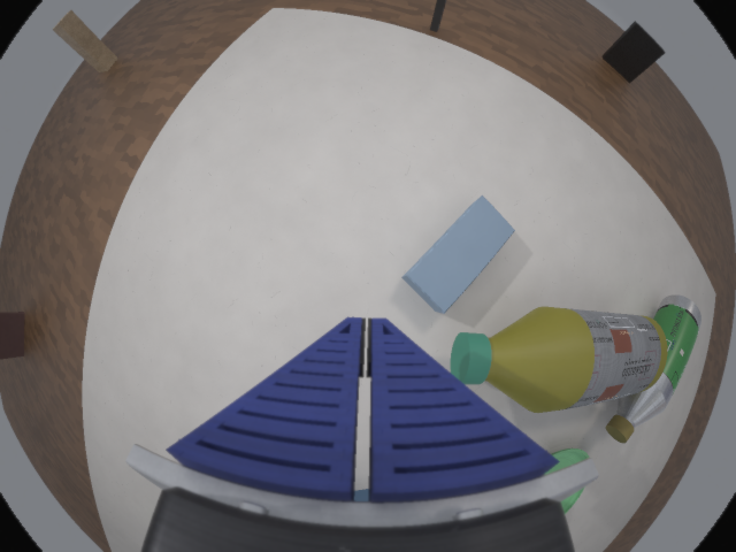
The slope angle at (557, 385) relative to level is 34°.
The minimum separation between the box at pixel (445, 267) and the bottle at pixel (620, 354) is 1.5 cm.
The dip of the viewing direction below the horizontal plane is 86°.
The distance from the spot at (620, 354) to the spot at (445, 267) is 13.2 cm.
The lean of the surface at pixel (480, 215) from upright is 90°.
